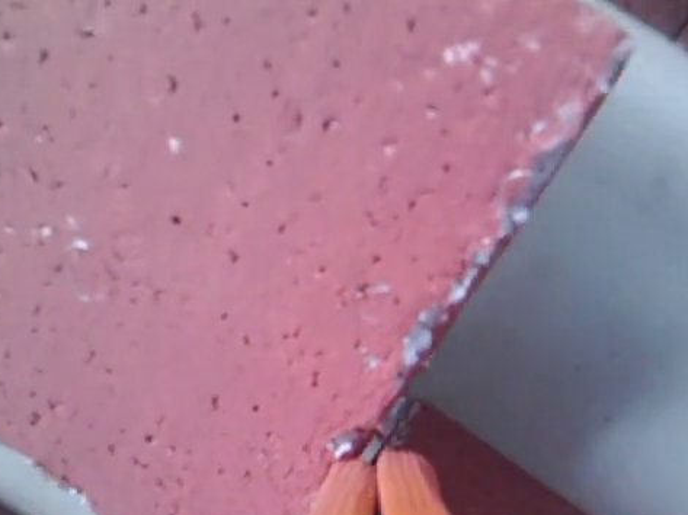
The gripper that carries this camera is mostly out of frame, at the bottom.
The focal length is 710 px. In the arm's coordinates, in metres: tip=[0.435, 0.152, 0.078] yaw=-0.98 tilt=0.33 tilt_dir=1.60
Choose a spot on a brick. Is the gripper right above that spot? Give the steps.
Brick: at (216, 217)
Spot straight below the gripper: (468, 374)
Offset right in the image ≈ -0.035 m
Offset up in the image ≈ 0.047 m
Image right, in the arm's axes = (cos(yaw), sin(yaw)) = (cos(-0.98), sin(-0.98)) = (0.557, -0.830)
Image up, in the arm's axes = (-sin(yaw), cos(yaw)) = (0.830, 0.557)
Move = offset right × image right + offset up × image up = -0.035 × (0.557, -0.830) + 0.047 × (0.830, 0.557) = (0.020, 0.055) m
Target = tip + move = (0.435, 0.152) + (0.020, 0.055) = (0.455, 0.207) m
Distance to move = √(0.020² + 0.055²) = 0.059 m
Lined up (within 0.02 m)? 0.059 ≥ 0.02, so no
